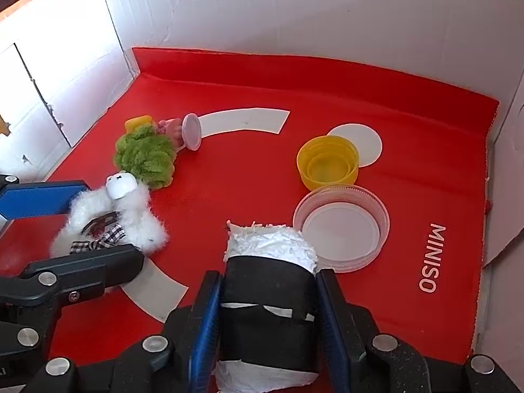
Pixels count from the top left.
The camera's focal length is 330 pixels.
If depth keying removed only the more distant of the yellow cap at [327, 163] and the black-and-white roll, would the black-and-white roll stay in the picture?
yes
Would `dist(the black-and-white roll) > dist(the yellow cap at [327, 163])` evaluate to true, with dist measured from the camera?
no
